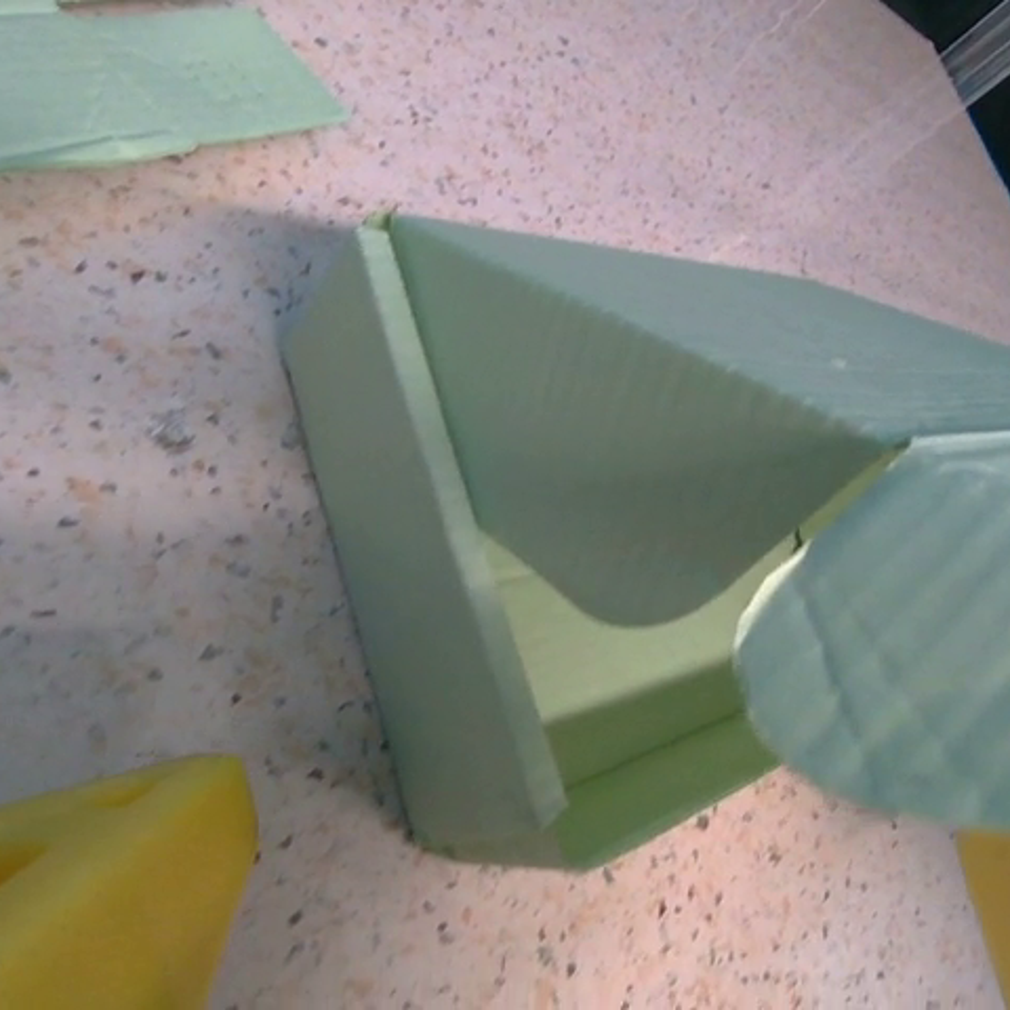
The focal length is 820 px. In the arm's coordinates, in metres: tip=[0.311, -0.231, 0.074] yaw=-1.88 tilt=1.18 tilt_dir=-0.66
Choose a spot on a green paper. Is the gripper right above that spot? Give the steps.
Green paper: at (32, 85)
Where the gripper would land: (360, 871)
Gap right in the image ≈ -0.090 m
Gap up in the image ≈ 0.117 m
Image right, in the arm's axes = (cos(yaw), sin(yaw)) = (cos(-1.88), sin(-1.88)) = (-0.304, -0.953)
Image up, in the arm's axes = (-sin(yaw), cos(yaw)) = (0.953, -0.304)
Move = gap right × image right + gap up × image up = -0.090 × (-0.304, -0.953) + 0.117 × (0.953, -0.304) = (0.139, 0.050) m
New position = tip + move = (0.311, -0.231) + (0.139, 0.050) = (0.450, -0.181) m
Distance to move = √(0.139² + 0.050²) = 0.148 m
Lined up (within 0.02 m)? 0.148 ≥ 0.02, so no
